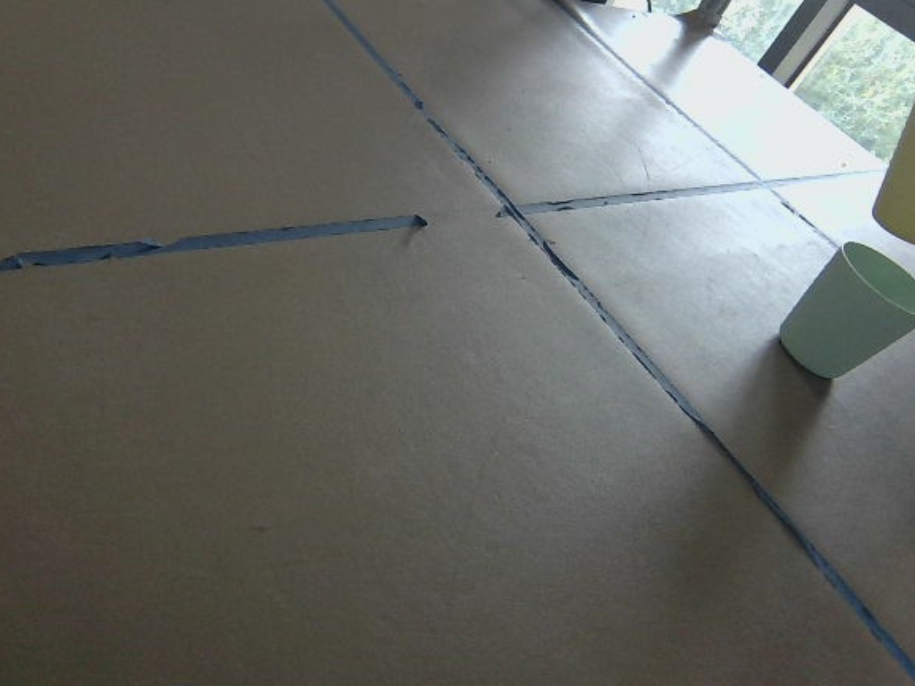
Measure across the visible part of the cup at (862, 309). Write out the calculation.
Actual span ≈ 10.1 cm
Endpoints: (813, 372), (898, 265)
Span in the image = sqrt((898 - 813)^2 + (372 - 265)^2) = 137 px
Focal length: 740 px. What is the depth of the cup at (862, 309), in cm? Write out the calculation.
Depth = focal length * actual span / span in the image = 740 * 10.1 / 137 = 54.6 cm
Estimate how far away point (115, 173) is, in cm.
41.2
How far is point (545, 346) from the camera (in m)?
0.453
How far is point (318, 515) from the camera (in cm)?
31.1
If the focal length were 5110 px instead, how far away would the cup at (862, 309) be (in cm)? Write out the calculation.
Depth = focal length * actual span / span in the image = 5110 * 10.1 / 137 = 376.7 cm
